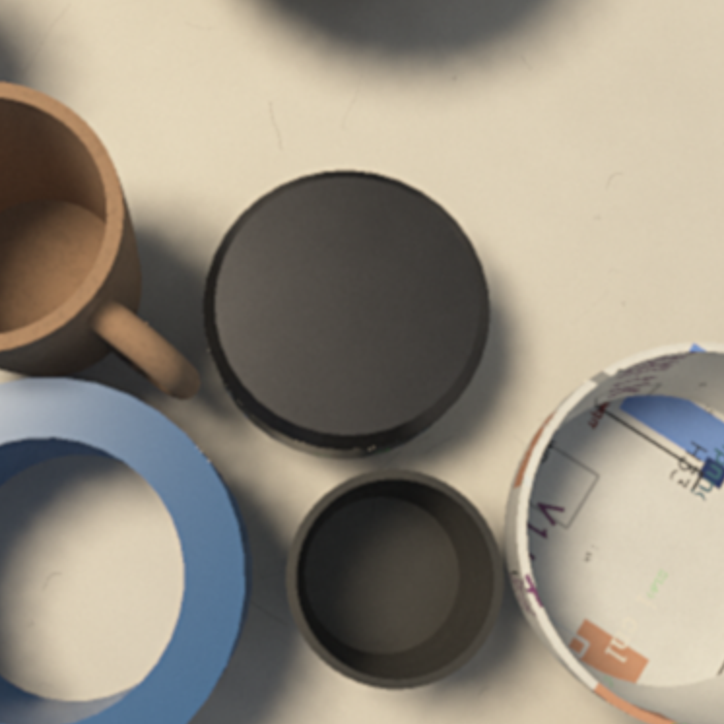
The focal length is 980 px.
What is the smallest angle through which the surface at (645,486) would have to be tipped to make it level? 0 degrees
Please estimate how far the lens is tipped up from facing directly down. 12 degrees
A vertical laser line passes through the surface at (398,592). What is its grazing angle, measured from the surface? 90 degrees
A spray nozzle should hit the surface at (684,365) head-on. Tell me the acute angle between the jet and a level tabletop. 5 degrees
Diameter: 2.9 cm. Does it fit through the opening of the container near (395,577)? Yes
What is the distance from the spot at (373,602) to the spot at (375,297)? 9.4 cm
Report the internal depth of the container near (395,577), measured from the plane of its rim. 4.1 cm
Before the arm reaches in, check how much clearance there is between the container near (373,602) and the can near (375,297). 0.7 cm
